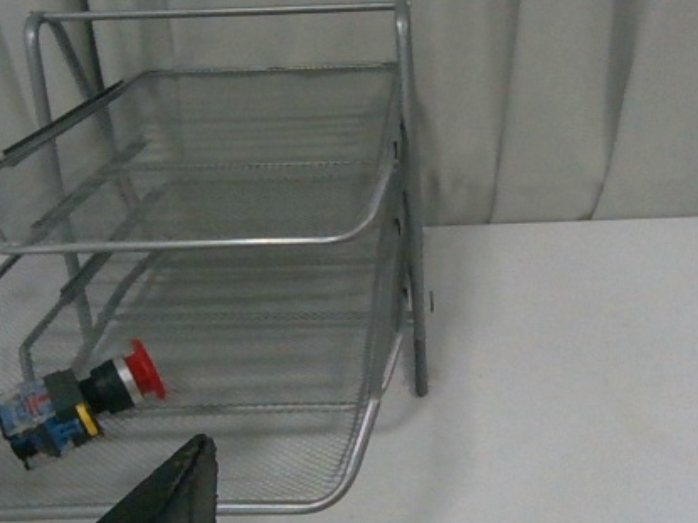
<question>What's the depth to the rack at (377, 221)?
A) 15 in
B) 33 in
C) 11 in
D) 22 in</question>
<answer>A</answer>
<question>how far left or right do the fingers have to go to be in line with the rack at (377, 221)
A) left 1 in
B) right 1 in</question>
<answer>A</answer>
<question>Is the fingertip distance to the button at (74, 402) shorter than 7 in?
A) Yes
B) No</question>
<answer>B</answer>
